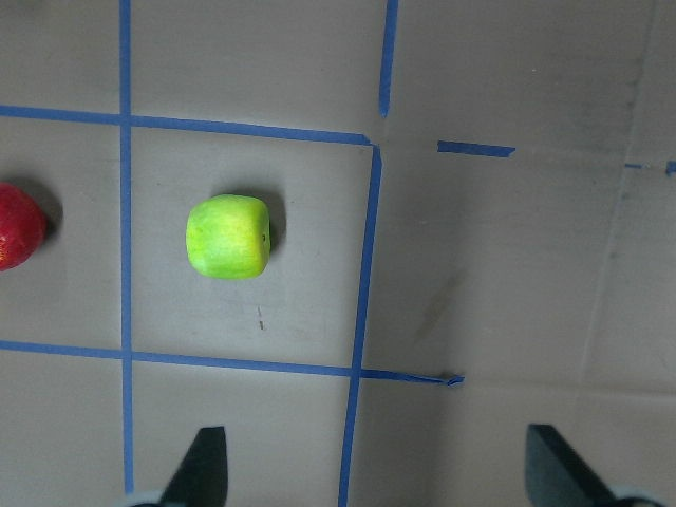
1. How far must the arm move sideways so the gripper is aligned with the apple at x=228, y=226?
10.8 cm left
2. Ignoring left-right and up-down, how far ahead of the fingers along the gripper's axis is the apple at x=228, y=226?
Roughly 26.0 cm
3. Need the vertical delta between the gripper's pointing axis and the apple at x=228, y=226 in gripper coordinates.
5.5 cm up
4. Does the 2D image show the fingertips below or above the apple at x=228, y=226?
Below
